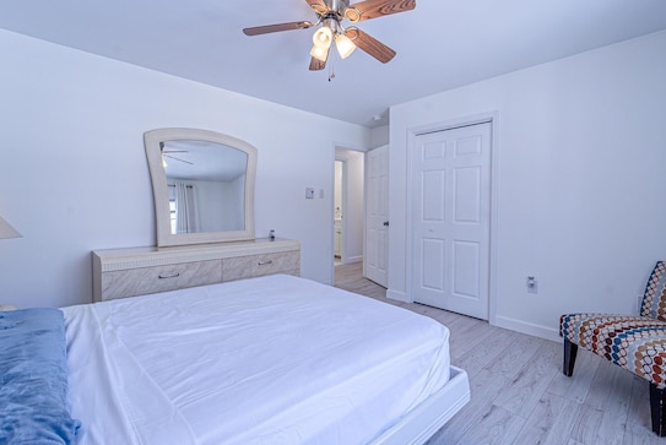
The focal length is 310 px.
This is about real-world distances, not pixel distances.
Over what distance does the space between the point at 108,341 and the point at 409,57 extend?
8.72ft

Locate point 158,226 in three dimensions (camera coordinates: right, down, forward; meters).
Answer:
(-1.57, 0.03, 2.79)

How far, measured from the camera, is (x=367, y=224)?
4873 millimetres

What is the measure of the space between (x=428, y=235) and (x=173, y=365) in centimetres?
298

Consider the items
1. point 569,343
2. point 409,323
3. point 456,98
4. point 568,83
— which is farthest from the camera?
point 456,98

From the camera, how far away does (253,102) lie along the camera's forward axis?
3.41 m

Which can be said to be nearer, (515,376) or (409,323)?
(409,323)

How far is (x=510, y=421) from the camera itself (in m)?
1.69

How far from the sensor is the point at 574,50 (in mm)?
2396

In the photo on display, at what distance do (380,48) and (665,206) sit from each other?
2.29 m

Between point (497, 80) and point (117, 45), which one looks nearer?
point (117, 45)

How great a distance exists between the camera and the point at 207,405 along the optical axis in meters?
0.86

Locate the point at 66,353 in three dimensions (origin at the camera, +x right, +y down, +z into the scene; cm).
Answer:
(-96, 47, 113)

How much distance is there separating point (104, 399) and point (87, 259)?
83.4 inches

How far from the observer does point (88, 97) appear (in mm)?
2476

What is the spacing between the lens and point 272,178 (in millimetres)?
3630

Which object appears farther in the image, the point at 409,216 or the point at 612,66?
the point at 409,216

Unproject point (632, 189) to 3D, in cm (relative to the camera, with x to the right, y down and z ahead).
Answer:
(224, -25, 228)

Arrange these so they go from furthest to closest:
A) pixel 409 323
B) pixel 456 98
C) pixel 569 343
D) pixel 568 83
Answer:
pixel 456 98
pixel 568 83
pixel 569 343
pixel 409 323

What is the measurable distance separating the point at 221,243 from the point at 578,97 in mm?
3435

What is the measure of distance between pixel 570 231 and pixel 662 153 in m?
0.77

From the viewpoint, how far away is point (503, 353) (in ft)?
8.01

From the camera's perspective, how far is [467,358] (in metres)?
2.37
